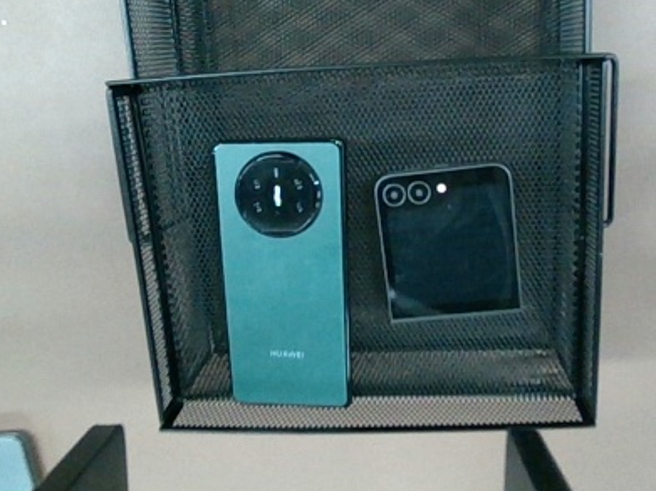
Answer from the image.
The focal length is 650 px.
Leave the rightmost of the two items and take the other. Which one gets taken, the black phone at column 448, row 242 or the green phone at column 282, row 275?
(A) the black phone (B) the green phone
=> (B) the green phone
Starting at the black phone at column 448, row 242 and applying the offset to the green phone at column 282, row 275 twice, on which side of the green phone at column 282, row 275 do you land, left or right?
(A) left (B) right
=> (A) left
